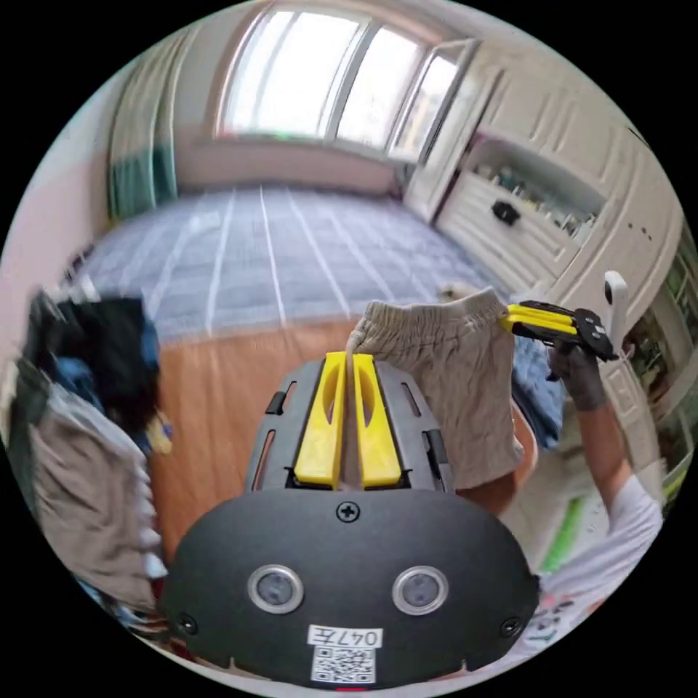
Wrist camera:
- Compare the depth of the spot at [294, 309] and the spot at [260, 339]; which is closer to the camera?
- The spot at [260, 339].
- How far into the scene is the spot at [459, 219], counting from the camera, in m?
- 2.94 m.
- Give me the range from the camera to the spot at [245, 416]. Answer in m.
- 0.81 m.
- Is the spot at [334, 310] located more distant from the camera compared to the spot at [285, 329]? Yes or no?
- Yes.
